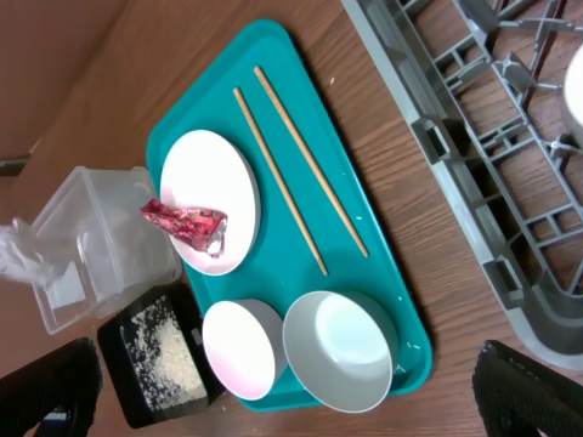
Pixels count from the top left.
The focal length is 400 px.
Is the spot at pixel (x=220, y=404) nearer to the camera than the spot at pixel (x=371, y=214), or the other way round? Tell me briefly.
Pretty sure it's the spot at pixel (x=371, y=214).
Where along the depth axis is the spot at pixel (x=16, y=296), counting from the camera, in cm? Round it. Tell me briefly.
I'd estimate 97cm.
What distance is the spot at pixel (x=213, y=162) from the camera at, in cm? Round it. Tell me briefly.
50cm.
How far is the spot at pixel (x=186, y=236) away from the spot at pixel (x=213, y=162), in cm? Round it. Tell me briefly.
The distance is about 10cm.
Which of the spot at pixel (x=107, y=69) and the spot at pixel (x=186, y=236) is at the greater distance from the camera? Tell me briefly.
The spot at pixel (x=107, y=69) is the farther one.
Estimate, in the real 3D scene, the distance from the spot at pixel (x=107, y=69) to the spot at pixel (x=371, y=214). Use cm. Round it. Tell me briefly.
Somewhere around 53cm.
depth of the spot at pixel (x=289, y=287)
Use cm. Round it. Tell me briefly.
Roughly 46cm from the viewpoint.
